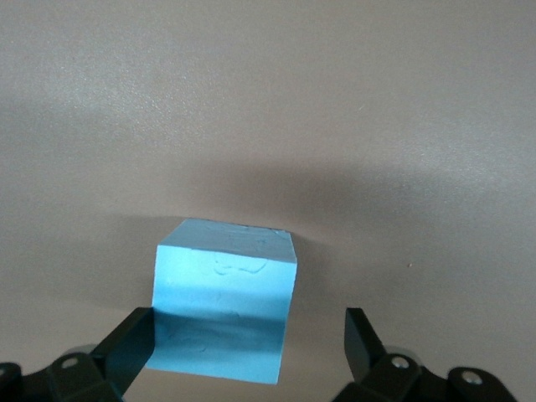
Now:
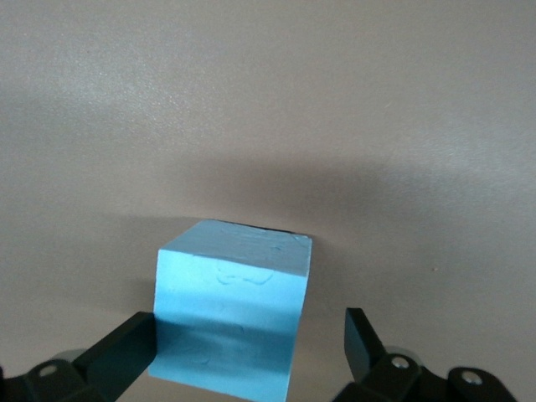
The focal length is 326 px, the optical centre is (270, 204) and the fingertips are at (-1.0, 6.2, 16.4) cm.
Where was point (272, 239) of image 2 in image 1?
[255, 233]
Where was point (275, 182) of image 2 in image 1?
[255, 182]
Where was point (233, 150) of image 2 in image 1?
[214, 151]
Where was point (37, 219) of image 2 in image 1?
[24, 219]
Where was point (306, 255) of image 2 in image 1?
[290, 246]
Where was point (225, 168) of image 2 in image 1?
[206, 169]
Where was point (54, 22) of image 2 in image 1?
[40, 30]
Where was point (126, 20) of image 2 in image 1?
[110, 28]
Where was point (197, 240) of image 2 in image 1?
[189, 236]
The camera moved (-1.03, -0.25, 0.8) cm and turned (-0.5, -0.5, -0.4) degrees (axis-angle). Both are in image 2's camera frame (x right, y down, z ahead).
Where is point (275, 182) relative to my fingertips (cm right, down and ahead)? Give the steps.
Same point in image 1: (255, 182)
Lens distortion: small
With the camera's turn undone = (255, 182) rotated by (0.5, 0.5, 0.4) degrees = (258, 179)
Disparity in x = 258 - 275 = -17 px
Pixels from centre = 258 - 270 = -12 px
Depth = (focal length * move right - pixels from centre * move ahead) / disparity = (326 * (-1.03) - (-12) * 0.8) / (-17) = (-335.78 - (-9.6)) / (-17) = -326.18 / (-17) = 19.2 cm
Right of the camera = (x - centre x) * depth / focal length = (275 - 270) * 19.2 / 326 = 0.3 cm
Down from the camera = (y - centre y) * depth / focal length = (182 - 204) * 19.2 / 326 = -1.3 cm
From the fingertips = (right, down, depth) - fingertips = (0.3, -1.3, 19.2) - (-1.0, 6.2, 16.4) = (1.3, -7.5, 2.8) cm
Between the fingers? no
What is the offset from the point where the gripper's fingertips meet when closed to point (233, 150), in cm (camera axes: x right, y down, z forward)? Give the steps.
Same point in image 1: (214, 151)
Lens distortion: small
With the camera's turn undone = (214, 151) rotated by (0.5, 0.5, 0.4) degrees = (217, 148)
Disparity in x = 217 - 233 = -16 px
Pixels from centre = 217 - 270 = -53 px
Depth = (focal length * move right - pixels from centre * move ahead) / disparity = (326 * (-1.03) - (-53) * 0.8) / (-16) = (-335.78 - (-42.4)) / (-16) = -293.38 / (-16) = 18.3 cm
Right of the camera = (x - centre x) * depth / focal length = (233 - 270) * 18.3 / 326 = -2.1 cm
Down from the camera = (y - centre y) * depth / focal length = (150 - 204) * 18.3 / 326 = -3.0 cm
From the fingertips = (right, down, depth) - fingertips = (-2.1, -3.0, 18.3) - (-1.0, 6.2, 16.4) = (-1.1, -9.2, 1.9) cm
Between the fingers? no
